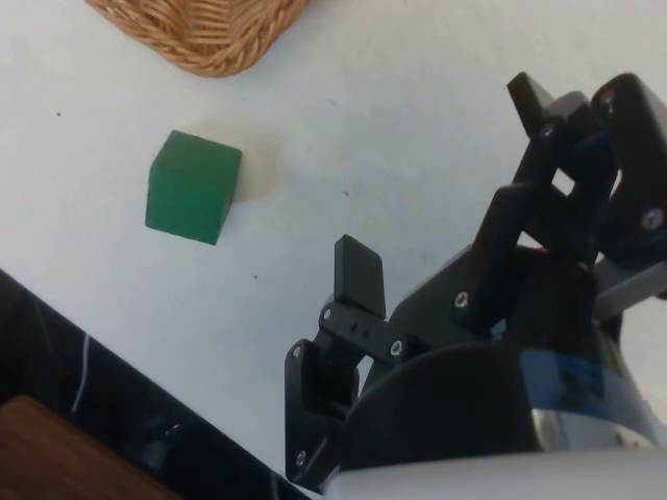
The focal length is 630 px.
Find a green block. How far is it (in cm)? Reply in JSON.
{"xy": [193, 176], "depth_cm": 40.4}
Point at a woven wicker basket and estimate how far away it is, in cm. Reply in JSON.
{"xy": [210, 36], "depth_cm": 34.2}
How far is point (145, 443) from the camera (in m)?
1.77
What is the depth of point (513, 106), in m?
0.40
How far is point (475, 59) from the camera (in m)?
0.38
